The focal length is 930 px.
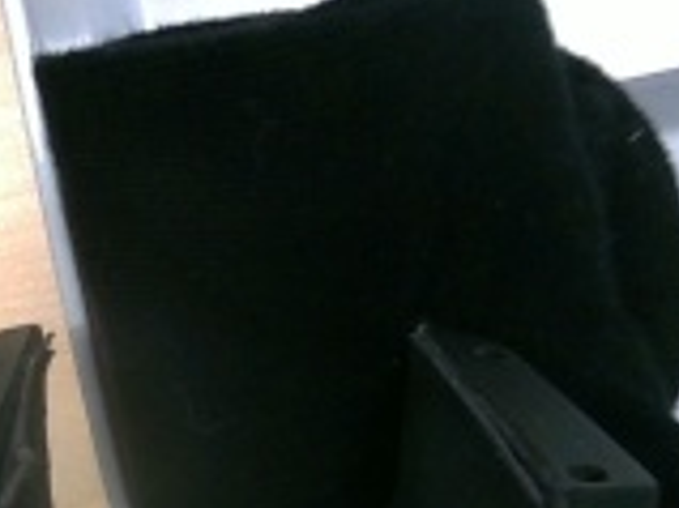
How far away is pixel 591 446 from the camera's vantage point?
0.262 feet

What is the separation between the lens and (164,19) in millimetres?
185

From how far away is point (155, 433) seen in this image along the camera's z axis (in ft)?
0.349

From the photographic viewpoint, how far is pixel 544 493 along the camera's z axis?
2.98 inches

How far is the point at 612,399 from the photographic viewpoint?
0.096 meters

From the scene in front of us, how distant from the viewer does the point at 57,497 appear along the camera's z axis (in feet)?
0.620

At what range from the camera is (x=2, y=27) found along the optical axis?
0.596 ft

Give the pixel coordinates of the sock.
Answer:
(301, 232)
